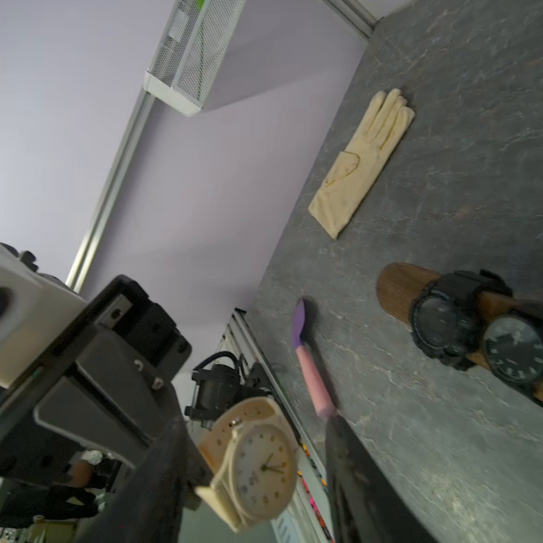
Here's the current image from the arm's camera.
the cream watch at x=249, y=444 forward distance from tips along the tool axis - 1.5 cm
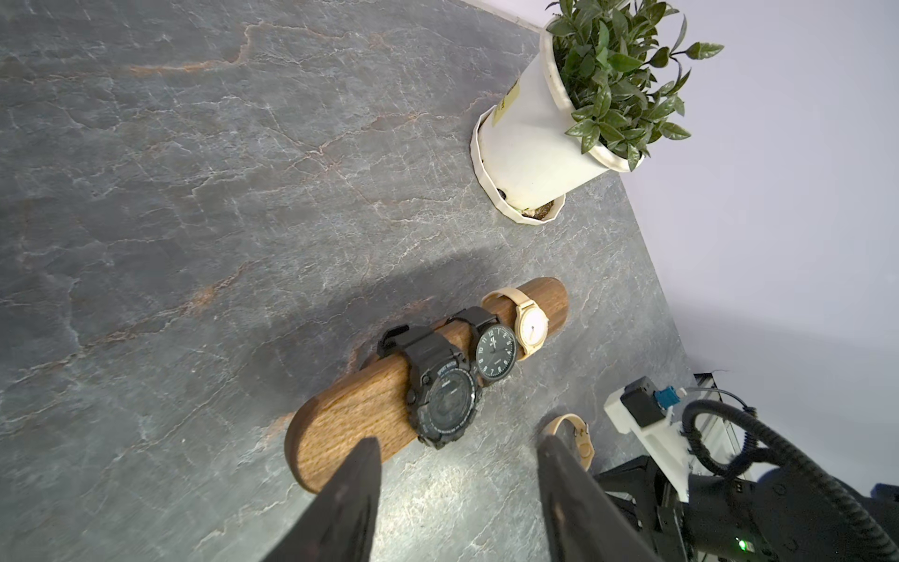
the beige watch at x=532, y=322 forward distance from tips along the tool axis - 15.1 cm
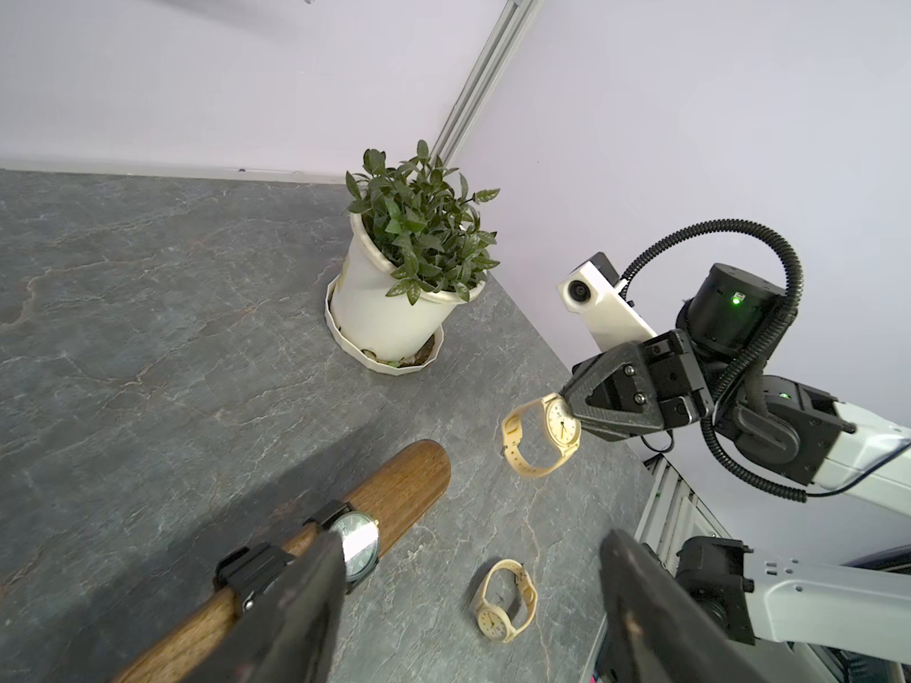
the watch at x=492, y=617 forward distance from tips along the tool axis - 14.4 cm
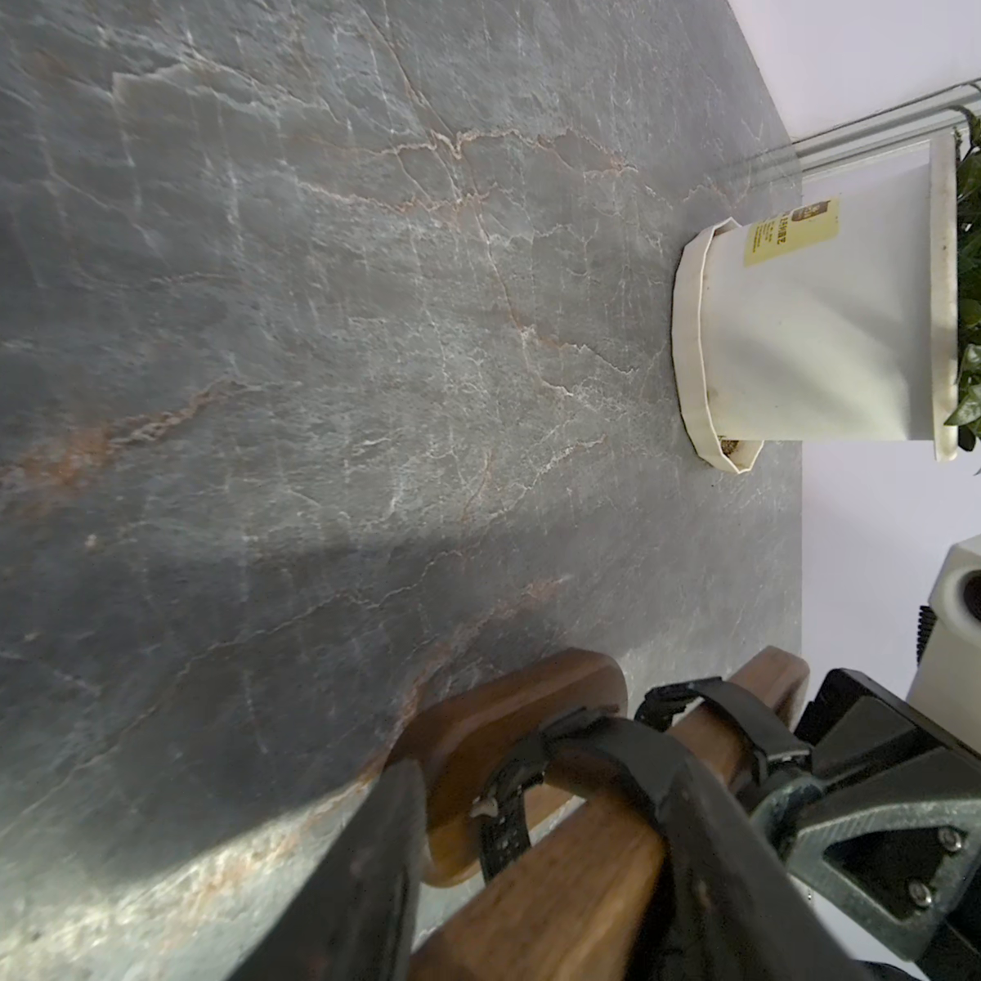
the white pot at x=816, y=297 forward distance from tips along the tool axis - 24.5 cm
